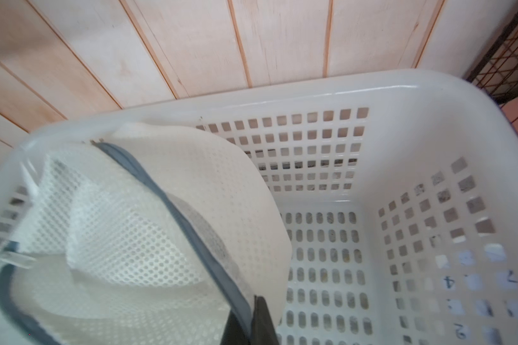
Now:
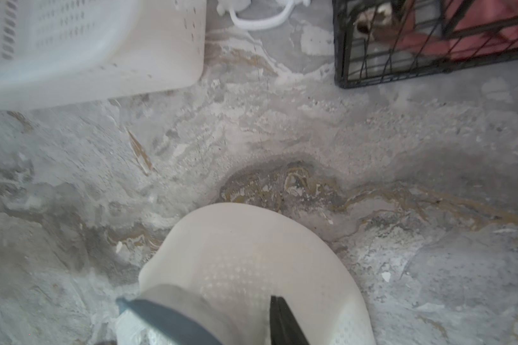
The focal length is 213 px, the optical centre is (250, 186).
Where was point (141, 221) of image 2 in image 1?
out of view
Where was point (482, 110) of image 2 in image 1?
out of view
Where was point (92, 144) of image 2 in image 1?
out of view
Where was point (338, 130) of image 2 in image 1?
out of view
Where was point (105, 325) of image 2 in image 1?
out of view
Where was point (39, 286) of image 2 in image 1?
out of view
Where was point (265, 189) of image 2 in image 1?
out of view
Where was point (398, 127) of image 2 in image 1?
out of view
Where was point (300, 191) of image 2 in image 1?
out of view
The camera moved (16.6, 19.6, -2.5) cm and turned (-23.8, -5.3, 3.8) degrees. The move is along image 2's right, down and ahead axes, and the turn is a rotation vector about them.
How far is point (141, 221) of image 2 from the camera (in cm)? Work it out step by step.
In image 1: out of view, so can't triangulate
Depth by eye ≈ 21.9 cm
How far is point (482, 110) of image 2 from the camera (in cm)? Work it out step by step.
In image 1: out of view, so can't triangulate
Depth by eye ≈ 12.9 cm
